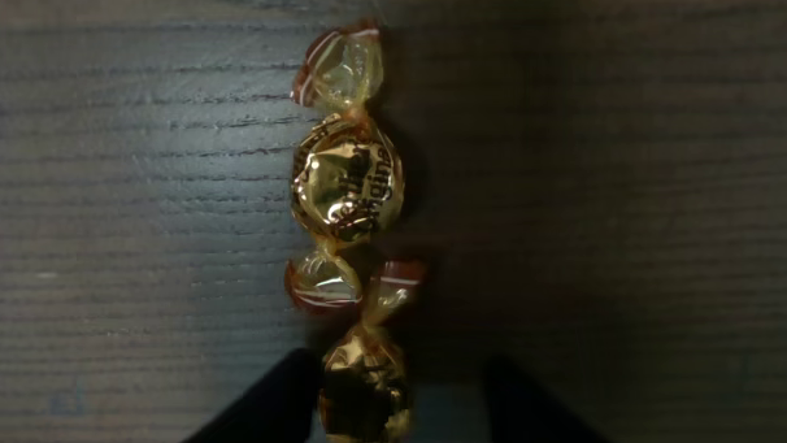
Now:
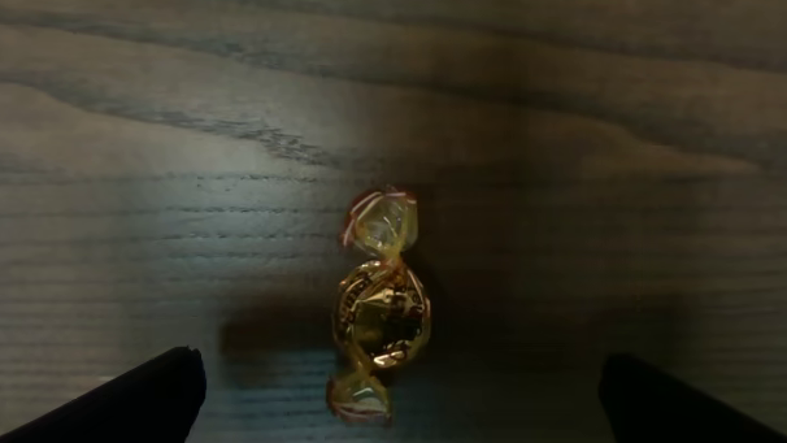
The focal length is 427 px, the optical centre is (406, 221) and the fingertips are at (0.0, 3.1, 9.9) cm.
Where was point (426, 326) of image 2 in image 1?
[397, 188]
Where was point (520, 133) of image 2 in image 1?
out of view
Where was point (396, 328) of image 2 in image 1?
[359, 186]
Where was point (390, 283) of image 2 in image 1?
[351, 136]
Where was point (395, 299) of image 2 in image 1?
[356, 153]
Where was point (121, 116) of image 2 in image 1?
out of view
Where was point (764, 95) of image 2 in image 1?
out of view
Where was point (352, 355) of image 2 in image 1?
[311, 230]
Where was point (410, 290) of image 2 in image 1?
[375, 143]
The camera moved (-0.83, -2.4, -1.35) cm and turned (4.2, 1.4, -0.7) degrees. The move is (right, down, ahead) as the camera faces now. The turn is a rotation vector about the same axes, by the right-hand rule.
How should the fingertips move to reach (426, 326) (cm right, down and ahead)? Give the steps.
In image 1: (397, 188)
Lens distortion: small
Without the rotation = (397, 188) rotated by (-4.2, -1.4, 0.7) degrees = (387, 219)
Disparity in y = 219 − 326 = -107 px
Pixels from centre = 219 − 221 = -2 px
Depth = (focal length × move down − pixels from centre × move ahead) / disparity = (427 × (-2.4) − (-2) × (-1.35)) / (-107) = (-1024.8 − 2.7) / (-107) = -1027.5 / (-107) = 9.6 cm
Right of the camera = (x − centre x) × depth / focal length = (426 − 406) × 9.6 / 427 = 0.4 cm
Down from the camera = (y − centre y) × depth / focal length = (326 − 221) × 9.6 / 427 = 2.4 cm
Offset = (right, down, depth) − fingertips = (0.4, 2.4, 9.6) − (0.0, 3.1, 9.9) = (0.4, -0.7, -0.3) cm
Between the fingers? yes
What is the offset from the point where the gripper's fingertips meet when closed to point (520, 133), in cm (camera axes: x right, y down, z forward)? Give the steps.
In image 1: out of view, so can't triangulate
Depth by eye ≈ 9.9 cm
Right of the camera = (x − centre x) × depth / focal length = (520 − 406) × 9.9 / 427 = 2.6 cm
Down from the camera = (y − centre y) × depth / focal length = (133 − 221) × 9.9 / 427 = -2.0 cm
Offset = (right, down, depth) − fingertips = (2.6, -2.0, 9.9) − (0.0, 3.1, 9.9) = (2.6, -5.1, 0.0) cm
Between the fingers? no
